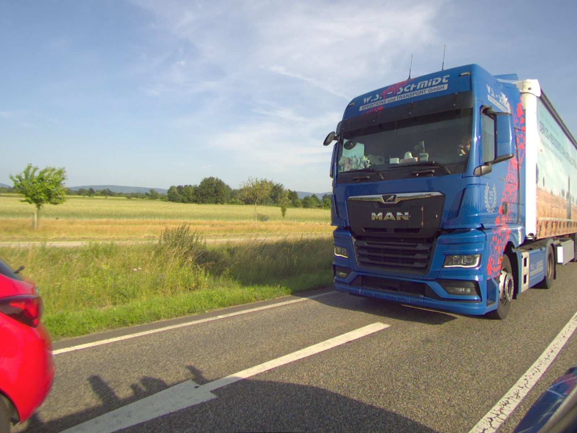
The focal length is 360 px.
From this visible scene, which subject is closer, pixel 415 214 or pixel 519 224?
pixel 415 214

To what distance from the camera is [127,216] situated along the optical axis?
1660 inches

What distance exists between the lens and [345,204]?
6.12m

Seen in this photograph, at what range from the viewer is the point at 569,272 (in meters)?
10.6

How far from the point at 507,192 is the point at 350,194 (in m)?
2.30

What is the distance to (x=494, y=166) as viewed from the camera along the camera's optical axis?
485 cm

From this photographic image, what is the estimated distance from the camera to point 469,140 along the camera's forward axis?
517cm

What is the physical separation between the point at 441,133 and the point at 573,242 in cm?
752

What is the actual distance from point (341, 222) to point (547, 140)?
4.75 m

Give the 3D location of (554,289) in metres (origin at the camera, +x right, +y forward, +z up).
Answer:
(5.65, 7.96, -1.49)

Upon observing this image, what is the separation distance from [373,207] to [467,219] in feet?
4.49

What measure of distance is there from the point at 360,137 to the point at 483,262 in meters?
3.05

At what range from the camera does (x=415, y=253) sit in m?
5.24

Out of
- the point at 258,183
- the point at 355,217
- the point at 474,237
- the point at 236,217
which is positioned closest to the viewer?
the point at 474,237

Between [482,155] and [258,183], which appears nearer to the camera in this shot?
[482,155]

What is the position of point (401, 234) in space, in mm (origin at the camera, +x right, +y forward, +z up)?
(1666, 5390, -256)

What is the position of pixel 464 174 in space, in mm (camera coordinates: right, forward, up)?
(2328, 4863, 536)

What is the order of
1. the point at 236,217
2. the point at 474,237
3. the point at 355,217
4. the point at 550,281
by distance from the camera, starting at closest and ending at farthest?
the point at 474,237
the point at 355,217
the point at 550,281
the point at 236,217

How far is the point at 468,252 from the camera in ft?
16.1

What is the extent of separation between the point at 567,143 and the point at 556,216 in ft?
9.76

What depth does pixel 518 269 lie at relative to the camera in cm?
624

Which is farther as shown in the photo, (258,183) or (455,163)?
(258,183)

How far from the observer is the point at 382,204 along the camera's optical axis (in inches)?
221
